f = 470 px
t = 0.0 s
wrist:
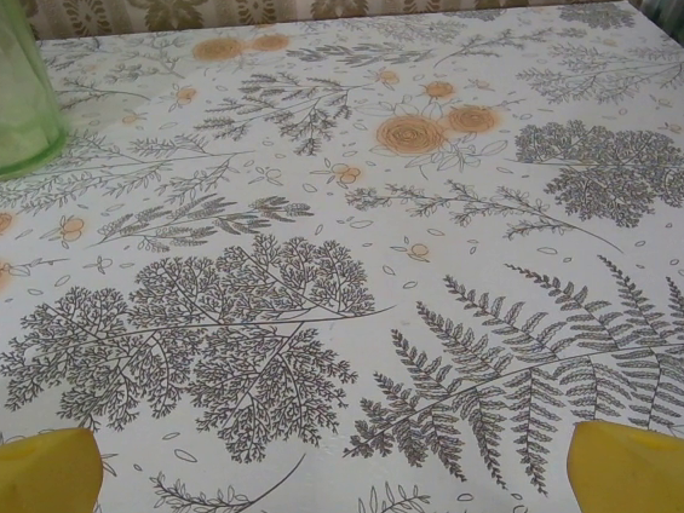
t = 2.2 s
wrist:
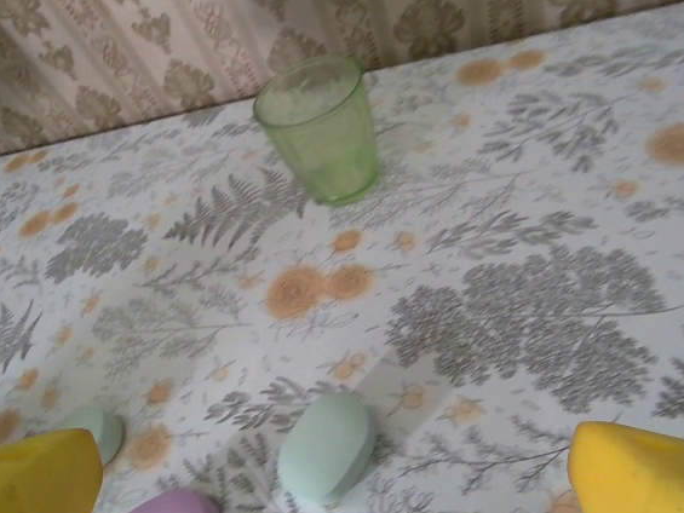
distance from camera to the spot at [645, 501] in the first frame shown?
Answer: about 2.9 inches
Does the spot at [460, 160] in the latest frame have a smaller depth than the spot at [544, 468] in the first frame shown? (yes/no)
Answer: no
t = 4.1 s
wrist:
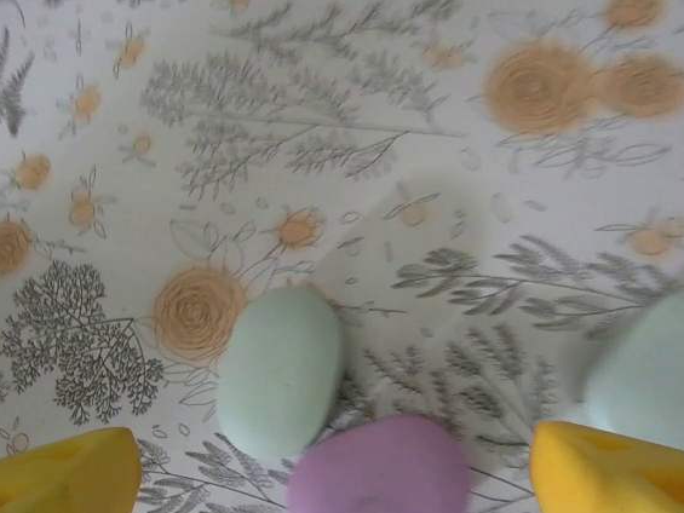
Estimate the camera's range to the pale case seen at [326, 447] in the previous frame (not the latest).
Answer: about 9.6 inches
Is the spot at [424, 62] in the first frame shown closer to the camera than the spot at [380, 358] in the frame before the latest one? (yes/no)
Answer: no
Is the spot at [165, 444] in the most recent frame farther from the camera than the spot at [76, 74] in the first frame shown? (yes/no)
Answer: no
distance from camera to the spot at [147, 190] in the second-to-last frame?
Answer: about 19.5 inches
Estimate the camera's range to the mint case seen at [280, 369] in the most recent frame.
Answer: about 6.3 inches
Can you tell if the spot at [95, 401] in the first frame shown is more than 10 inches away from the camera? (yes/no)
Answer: no
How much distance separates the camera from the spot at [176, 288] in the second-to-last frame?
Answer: about 15.4 inches
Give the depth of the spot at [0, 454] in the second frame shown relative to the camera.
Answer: about 3.0 inches
